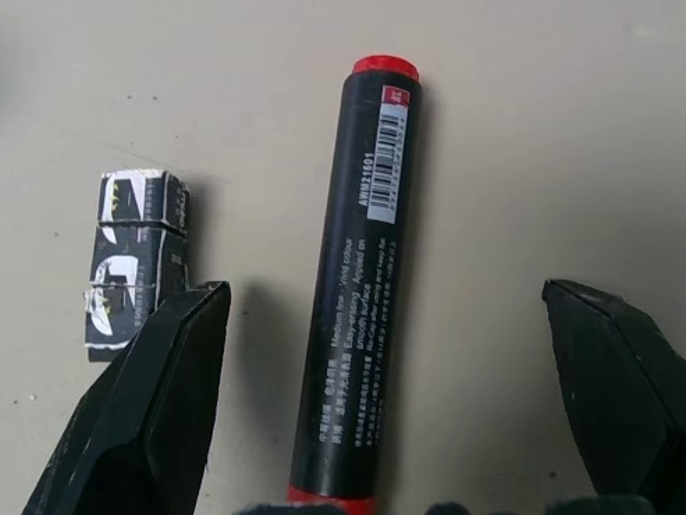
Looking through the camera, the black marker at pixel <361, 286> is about 113 mm away.
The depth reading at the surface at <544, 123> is 127 mm.
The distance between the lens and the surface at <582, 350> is 101 mm.
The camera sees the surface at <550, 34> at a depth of 132 mm.
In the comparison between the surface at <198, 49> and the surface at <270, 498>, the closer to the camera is the surface at <270, 498>.
